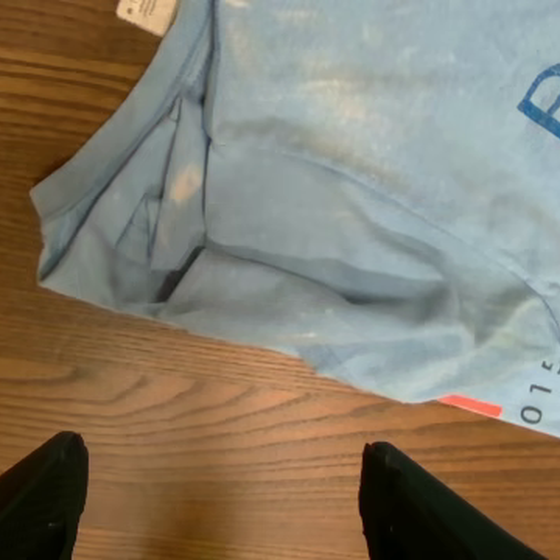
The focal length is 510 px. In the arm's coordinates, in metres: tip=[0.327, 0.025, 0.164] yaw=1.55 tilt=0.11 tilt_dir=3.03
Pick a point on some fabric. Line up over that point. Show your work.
Fabric: at (392, 189)
Where the gripper would land: (223, 231)
Error right in the image ≈ 0.084 m
Error up in the image ≈ 0.023 m
Image right, in the arm's axes = (cos(yaw), sin(yaw)) = (cos(1.55), sin(1.55)) = (0.021, 1.000)
Image up, in the arm's axes = (-sin(yaw), cos(yaw)) = (-1.000, 0.021)
Move = error right × image right + error up × image up = 0.084 × (0.021, 1.000) + 0.023 × (-1.000, 0.021) = (-0.021, 0.084) m
New position = tip + move = (0.327, 0.025) + (-0.021, 0.084) = (0.306, 0.109) m
Length of the move = √((-0.021)² + 0.084²) = 0.087 m
Lined up before moving (within 0.02 m)? 0.087 ≥ 0.02, so no
